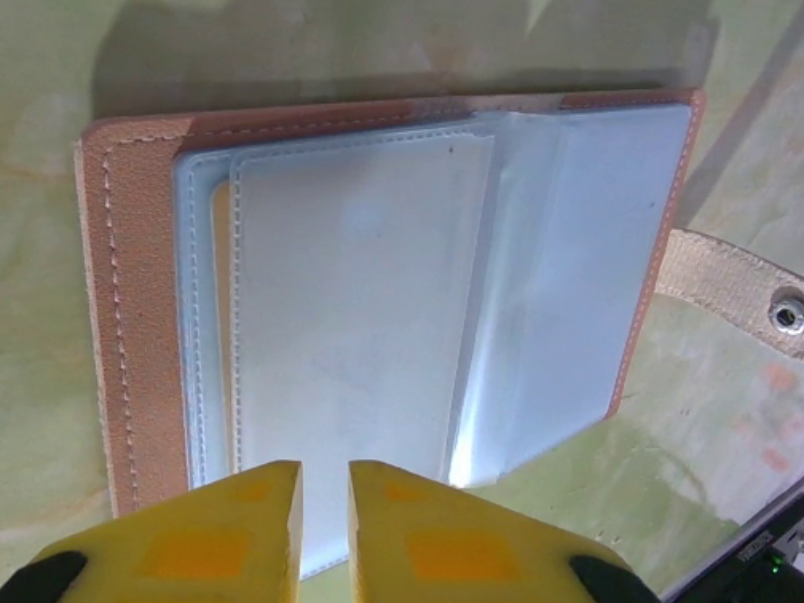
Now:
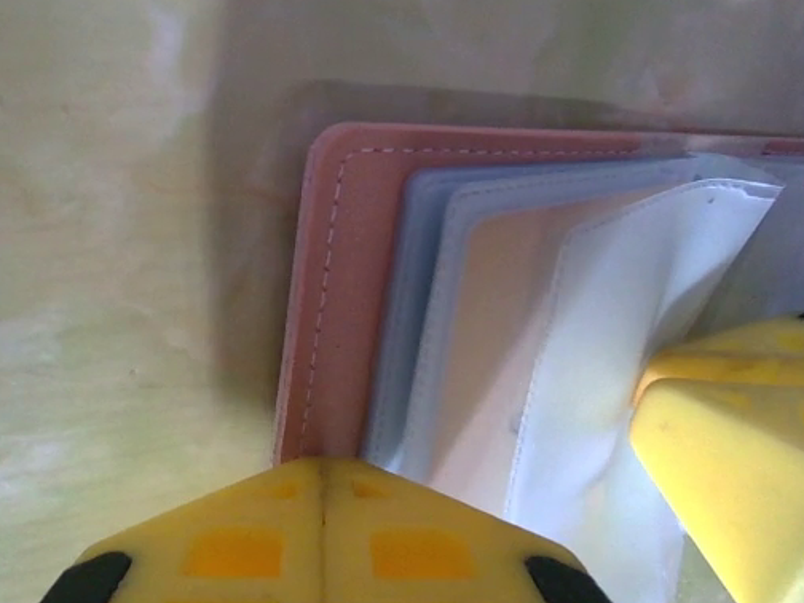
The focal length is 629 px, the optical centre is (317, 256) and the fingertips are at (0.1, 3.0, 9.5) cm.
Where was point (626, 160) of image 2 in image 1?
[400, 125]
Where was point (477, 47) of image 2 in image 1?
[228, 31]
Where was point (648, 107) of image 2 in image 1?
[423, 75]
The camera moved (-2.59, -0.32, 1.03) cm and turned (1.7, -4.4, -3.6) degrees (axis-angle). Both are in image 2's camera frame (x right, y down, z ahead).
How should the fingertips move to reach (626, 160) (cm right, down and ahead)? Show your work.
In image 1: (400, 125)
Lens distortion: small
Without the rotation = (400, 125) rotated by (-1.7, 4.4, 3.6) degrees = (457, 150)
Shift in x = 457 - 626 = -169 px
Pixels from centre = 457 - 317 = 140 px
Depth = (focal length × move right - pixels from centre × move ahead) / shift = (629 × (-2.59) - 140 × 1.03) / (-169) = (-1629.11 - 144.2) / (-169) = -1773.31 / (-169) = 10.5 cm
Right of the camera = (x - centre x) × depth / focal length = (626 - 317) × 10.5 / 629 = 5.2 cm
Down from the camera = (y - centre y) × depth / focal length = (160 - 256) × 10.5 / 629 = -1.6 cm
Offset = (right, down, depth) - fingertips = (5.2, -1.6, 10.5) - (0.1, 3.0, 9.5) = (5.1, -4.6, 1.0) cm
Between the fingers? no
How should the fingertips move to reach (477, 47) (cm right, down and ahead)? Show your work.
In image 1: (228, 31)
Lens distortion: small
Without the rotation = (228, 31) rotated by (-1.7, 4.4, 3.6) degrees = (291, 50)
Shift in x = 291 - 477 = -186 px
Pixels from centre = 291 - 317 = -26 px
Depth = (focal length × move right - pixels from centre × move ahead) / shift = (629 × (-2.59) - (-26) × 1.03) / (-186) = (-1629.11 - (-26.78)) / (-186) = -1602.33 / (-186) = 8.6 cm
Right of the camera = (x - centre x) × depth / focal length = (477 - 317) × 8.6 / 629 = 2.2 cm
Down from the camera = (y - centre y) × depth / focal length = (47 - 256) × 8.6 / 629 = -2.9 cm
Offset = (right, down, depth) - fingertips = (2.2, -2.9, 8.6) - (0.1, 3.0, 9.5) = (2.1, -5.9, -0.9) cm
Between the fingers? no
